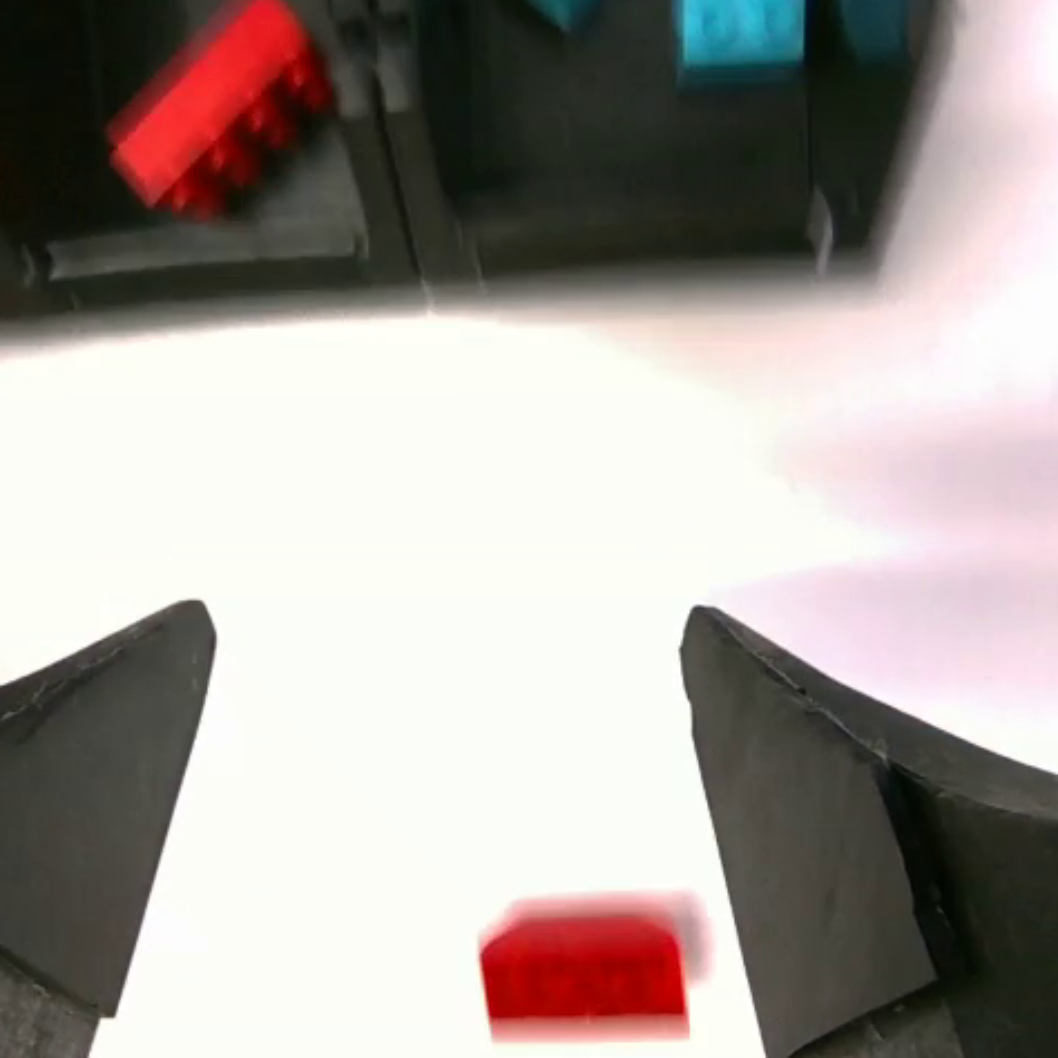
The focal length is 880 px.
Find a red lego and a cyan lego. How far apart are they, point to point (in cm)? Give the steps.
Red lego: at (193, 139), depth: about 24.3 cm
Cyan lego: at (728, 27), depth: about 23.4 cm
Gap across the image: about 14.9 cm
Depth gap = 24.3 - 23.4 = 0.9 cm
Straight-line distance = sqrt(gap across the image^2 + depth gap^2) = sqrt(14.9^2 + 0.9^2) = 14.9 cm
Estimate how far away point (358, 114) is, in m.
0.20
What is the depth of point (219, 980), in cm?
31.8
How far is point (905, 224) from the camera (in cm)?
25.4
